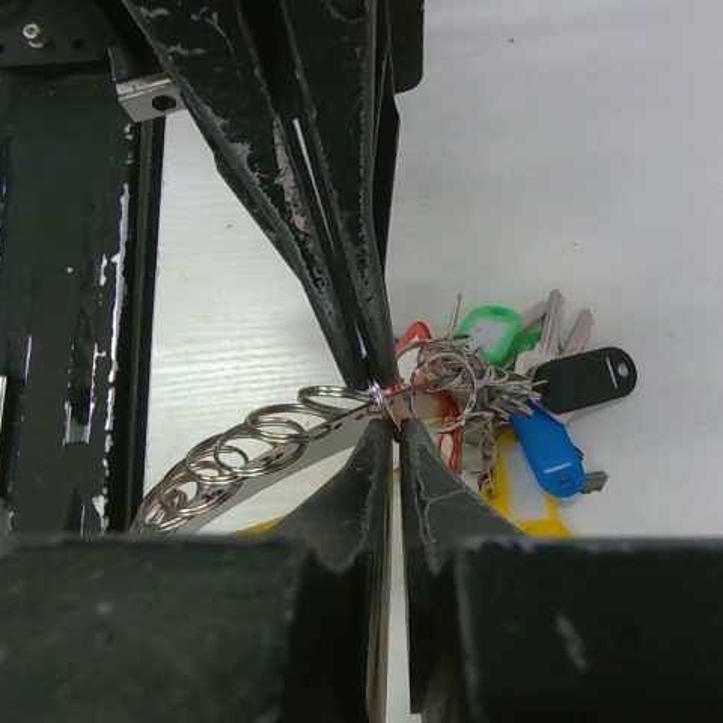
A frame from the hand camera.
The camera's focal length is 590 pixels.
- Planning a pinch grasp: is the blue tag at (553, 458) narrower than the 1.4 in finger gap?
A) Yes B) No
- A) Yes
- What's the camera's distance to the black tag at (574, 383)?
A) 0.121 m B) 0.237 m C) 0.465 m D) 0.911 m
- B) 0.237 m
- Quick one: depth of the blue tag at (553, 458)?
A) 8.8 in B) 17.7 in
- A) 8.8 in
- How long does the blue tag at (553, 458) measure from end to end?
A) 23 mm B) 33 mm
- B) 33 mm
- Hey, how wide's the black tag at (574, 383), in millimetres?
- 21 mm
